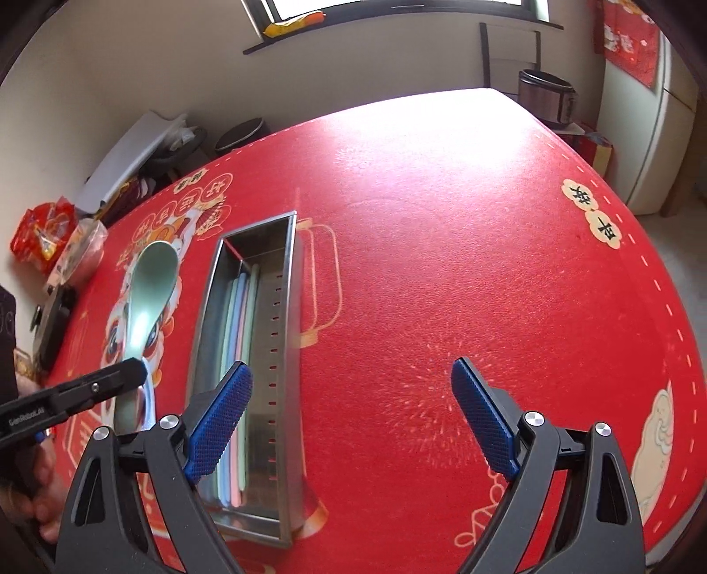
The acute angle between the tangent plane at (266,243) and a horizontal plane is 83°.
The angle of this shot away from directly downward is 34°.
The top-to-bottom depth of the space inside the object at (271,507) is 3.9 cm.
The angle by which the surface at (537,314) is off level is 0°.
